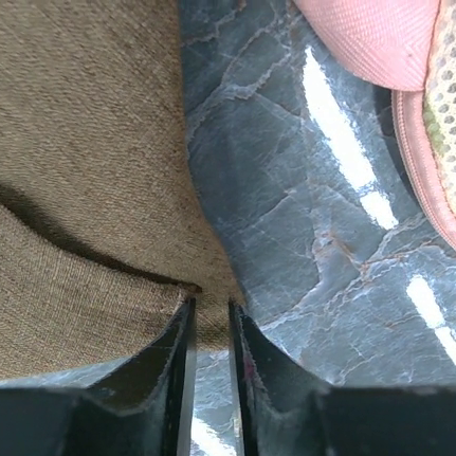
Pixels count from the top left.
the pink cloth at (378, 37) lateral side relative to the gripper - Right.
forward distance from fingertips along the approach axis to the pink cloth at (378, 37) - 0.019 m.
